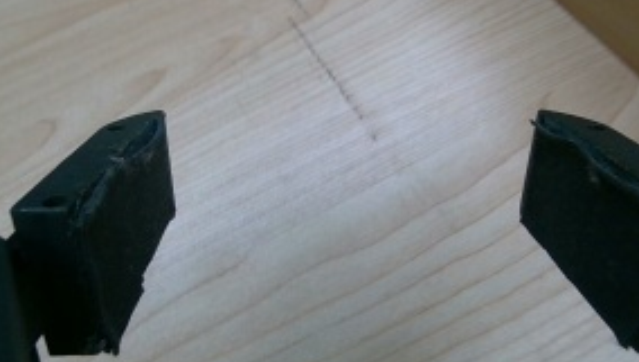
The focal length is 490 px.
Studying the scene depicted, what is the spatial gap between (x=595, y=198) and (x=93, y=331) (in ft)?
0.281

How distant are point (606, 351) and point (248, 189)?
13.1 centimetres

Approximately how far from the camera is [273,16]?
0.223 meters

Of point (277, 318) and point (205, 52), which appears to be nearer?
point (277, 318)

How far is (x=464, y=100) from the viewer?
19.8 cm

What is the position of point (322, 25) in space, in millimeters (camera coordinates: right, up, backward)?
(2, 71, -219)

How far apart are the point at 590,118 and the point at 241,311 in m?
0.153

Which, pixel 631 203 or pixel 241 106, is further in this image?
pixel 241 106

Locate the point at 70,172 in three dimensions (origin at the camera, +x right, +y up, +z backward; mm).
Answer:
(-40, 2, -79)

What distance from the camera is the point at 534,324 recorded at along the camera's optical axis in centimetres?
16.1

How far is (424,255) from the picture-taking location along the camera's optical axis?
0.172 meters

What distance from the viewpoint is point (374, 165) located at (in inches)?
7.40

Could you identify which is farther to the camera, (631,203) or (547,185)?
(547,185)

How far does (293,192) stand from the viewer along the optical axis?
18.5cm

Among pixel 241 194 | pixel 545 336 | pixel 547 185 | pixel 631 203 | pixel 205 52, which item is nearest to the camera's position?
pixel 631 203

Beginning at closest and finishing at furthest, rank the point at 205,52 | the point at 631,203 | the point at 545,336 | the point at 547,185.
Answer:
1. the point at 631,203
2. the point at 547,185
3. the point at 545,336
4. the point at 205,52

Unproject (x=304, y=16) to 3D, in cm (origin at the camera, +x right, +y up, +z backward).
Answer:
(-0.7, 7.6, -22.2)

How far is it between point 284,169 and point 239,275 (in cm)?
4.3

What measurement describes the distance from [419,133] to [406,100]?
0.017m

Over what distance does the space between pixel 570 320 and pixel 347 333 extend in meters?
0.073

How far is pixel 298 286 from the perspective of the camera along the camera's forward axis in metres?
0.170

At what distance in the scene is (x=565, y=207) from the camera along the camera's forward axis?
3.68 inches

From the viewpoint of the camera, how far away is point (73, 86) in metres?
0.211
